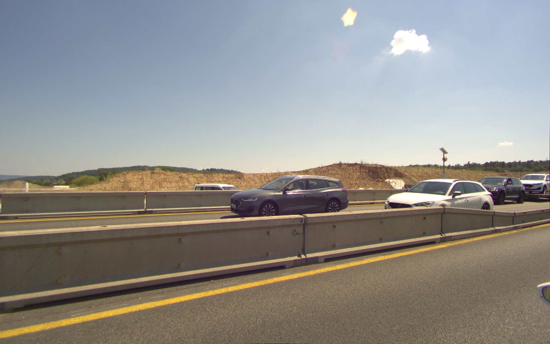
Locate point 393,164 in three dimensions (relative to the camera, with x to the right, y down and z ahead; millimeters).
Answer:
(27484, -2133, 66440)

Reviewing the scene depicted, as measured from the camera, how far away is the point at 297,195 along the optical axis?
9697 mm

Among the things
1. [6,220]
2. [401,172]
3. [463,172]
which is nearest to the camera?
[6,220]

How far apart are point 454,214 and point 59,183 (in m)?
61.1

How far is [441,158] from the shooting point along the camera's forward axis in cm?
2139

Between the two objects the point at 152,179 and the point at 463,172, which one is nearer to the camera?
the point at 152,179

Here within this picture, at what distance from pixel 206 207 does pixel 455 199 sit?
354 inches

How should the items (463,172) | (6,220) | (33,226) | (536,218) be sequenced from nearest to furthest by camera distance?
(33,226)
(6,220)
(536,218)
(463,172)

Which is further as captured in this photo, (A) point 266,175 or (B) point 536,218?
(A) point 266,175

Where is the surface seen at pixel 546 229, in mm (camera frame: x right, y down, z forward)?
(7890, 1565, 8256)

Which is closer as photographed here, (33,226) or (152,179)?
(33,226)

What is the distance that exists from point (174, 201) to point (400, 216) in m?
8.18

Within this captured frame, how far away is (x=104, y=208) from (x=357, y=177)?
190ft

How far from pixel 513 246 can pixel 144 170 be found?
2176 inches

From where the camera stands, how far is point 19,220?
8.18 meters

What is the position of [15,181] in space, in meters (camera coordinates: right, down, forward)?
(-42.68, 1.23, 45.94)

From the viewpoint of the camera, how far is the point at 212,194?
11.6m

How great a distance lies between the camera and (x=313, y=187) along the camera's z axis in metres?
10.4

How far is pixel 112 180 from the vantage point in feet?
157

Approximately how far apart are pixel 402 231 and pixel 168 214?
7.60 metres

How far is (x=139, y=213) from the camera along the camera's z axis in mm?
9769

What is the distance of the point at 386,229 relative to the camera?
5.87 metres

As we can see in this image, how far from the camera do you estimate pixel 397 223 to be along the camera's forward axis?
240 inches
